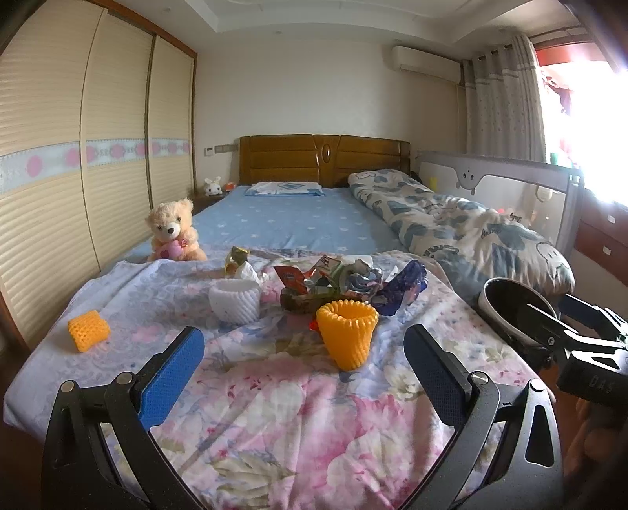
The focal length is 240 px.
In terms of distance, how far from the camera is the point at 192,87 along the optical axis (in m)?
2.04

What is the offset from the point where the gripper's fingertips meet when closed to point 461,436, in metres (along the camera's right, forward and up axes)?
(0.042, -0.091, -0.013)

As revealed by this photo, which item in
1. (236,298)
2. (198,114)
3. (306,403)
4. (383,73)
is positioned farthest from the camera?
(198,114)

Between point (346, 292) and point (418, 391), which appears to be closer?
point (418, 391)

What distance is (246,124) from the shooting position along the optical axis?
7.373 ft

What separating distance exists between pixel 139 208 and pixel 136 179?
0.780ft

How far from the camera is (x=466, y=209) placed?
92.8 cm

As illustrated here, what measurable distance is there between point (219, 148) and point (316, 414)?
8.818ft

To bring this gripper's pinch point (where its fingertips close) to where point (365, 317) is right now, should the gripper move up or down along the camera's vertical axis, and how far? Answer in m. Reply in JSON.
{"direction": "down", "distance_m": 0.032}

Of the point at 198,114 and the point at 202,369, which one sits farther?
the point at 198,114

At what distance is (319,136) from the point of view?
7.282 ft

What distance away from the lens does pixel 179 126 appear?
1996mm

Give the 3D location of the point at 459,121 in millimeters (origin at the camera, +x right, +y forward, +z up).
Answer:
(1790, 1992, 1540)

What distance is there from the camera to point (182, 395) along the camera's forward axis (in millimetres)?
226

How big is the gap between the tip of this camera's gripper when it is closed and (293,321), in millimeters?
245

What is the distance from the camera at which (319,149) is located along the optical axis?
89.15 inches

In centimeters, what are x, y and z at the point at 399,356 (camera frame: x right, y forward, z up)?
(13.0, 28.6, -13.2)

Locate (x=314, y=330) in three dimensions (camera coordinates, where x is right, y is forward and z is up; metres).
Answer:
(0.019, 0.348, -0.109)

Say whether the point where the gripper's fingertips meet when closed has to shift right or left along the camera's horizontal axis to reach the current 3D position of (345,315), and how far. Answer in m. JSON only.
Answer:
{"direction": "right", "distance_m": 0.050}

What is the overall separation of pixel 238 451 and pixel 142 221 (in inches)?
79.85

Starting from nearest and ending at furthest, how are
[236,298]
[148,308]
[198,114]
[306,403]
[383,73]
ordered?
1. [306,403]
2. [236,298]
3. [148,308]
4. [383,73]
5. [198,114]

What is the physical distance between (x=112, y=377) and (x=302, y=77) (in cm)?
275.1

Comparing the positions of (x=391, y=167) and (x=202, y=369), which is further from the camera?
(x=391, y=167)

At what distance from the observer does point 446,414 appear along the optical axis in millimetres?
60

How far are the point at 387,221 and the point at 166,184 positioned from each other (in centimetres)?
196.8

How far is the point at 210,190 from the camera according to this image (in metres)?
2.23

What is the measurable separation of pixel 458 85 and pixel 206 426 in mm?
3305
